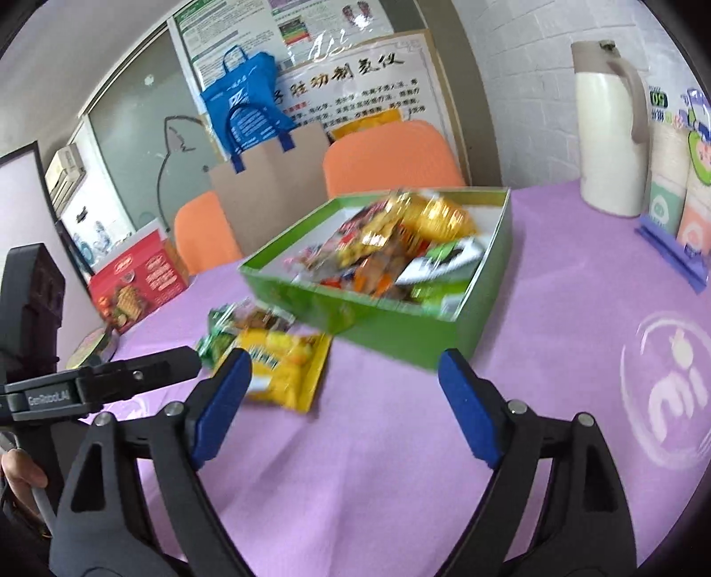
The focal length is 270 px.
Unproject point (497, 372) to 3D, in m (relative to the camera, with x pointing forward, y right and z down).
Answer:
(0.168, 0.112, 0.068)

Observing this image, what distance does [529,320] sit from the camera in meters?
0.190

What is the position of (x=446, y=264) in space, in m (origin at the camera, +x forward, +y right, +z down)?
(0.191, 0.076, -0.011)

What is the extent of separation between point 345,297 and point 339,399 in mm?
82

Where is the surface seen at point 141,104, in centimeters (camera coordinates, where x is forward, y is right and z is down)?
(85.5, -100.2, -87.0)

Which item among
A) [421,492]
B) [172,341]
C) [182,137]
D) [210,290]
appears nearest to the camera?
[421,492]

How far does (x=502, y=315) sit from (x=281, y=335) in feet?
0.652

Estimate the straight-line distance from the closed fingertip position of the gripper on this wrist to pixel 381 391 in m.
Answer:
0.086

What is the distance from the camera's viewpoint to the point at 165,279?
0.492 meters

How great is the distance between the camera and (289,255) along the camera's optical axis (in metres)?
0.375

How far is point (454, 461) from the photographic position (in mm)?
129

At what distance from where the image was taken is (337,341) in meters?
0.256

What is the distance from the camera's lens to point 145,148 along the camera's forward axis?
99.7 cm

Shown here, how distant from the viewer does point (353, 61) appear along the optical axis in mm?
726

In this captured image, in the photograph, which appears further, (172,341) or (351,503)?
(172,341)

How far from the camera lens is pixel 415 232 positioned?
23.4 cm

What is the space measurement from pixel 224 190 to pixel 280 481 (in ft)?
2.811

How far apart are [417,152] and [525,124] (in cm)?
35.4

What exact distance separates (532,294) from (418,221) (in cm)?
12.9

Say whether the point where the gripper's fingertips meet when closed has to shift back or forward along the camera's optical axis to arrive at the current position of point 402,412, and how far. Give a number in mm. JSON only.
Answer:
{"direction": "forward", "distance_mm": 44}

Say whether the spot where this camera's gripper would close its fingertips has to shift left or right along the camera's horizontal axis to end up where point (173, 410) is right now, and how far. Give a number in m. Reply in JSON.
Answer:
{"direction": "left", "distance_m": 0.053}

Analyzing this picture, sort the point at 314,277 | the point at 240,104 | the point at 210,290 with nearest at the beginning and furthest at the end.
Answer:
1. the point at 314,277
2. the point at 210,290
3. the point at 240,104

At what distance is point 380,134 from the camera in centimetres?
62.9

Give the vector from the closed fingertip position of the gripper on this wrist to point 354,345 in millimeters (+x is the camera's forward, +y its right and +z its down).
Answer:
(114, 9, 24)

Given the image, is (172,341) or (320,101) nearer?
(172,341)

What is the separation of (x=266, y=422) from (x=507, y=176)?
1.050 m

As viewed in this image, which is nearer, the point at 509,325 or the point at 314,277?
the point at 509,325
